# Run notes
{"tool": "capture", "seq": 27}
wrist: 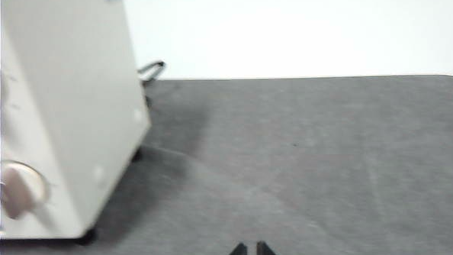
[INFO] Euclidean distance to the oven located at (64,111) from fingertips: 18.9 cm
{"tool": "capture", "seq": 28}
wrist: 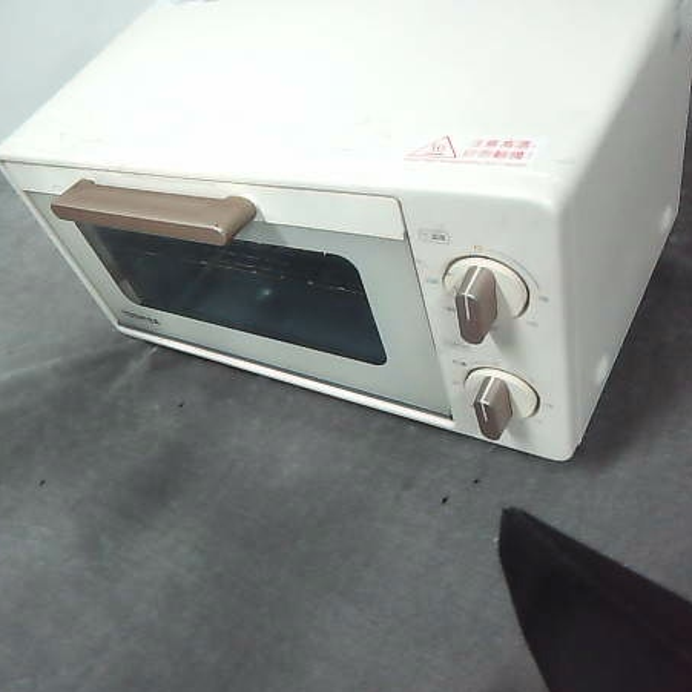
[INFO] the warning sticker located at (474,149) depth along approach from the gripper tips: 18.7 cm
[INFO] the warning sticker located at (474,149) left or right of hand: right
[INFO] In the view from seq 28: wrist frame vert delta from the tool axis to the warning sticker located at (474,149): 5.2 cm up
